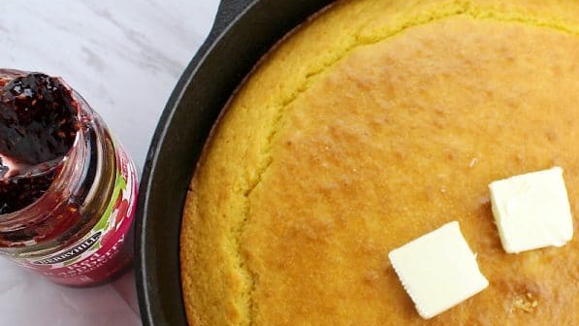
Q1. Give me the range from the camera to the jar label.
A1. About 59.4 cm.

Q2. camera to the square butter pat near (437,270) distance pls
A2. About 50.9 cm.

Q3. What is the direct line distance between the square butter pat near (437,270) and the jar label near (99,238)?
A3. About 18.4 cm.

